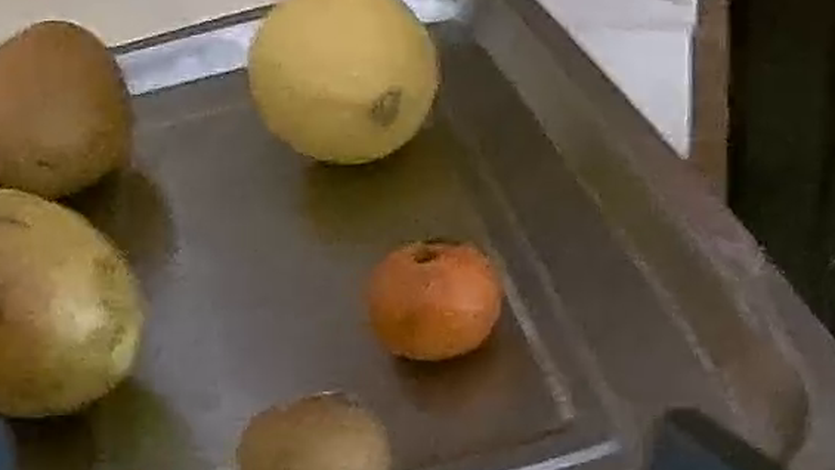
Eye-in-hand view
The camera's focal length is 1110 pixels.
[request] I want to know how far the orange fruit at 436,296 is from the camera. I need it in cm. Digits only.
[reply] 24.4
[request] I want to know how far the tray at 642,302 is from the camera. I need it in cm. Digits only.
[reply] 25.5
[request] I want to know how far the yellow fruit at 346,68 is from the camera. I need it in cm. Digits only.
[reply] 31.5
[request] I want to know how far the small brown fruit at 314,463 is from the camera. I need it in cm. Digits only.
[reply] 20.2
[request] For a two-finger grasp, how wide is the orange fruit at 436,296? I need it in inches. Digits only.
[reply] 1.2
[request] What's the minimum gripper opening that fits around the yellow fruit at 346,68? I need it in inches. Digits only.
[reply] 2.2
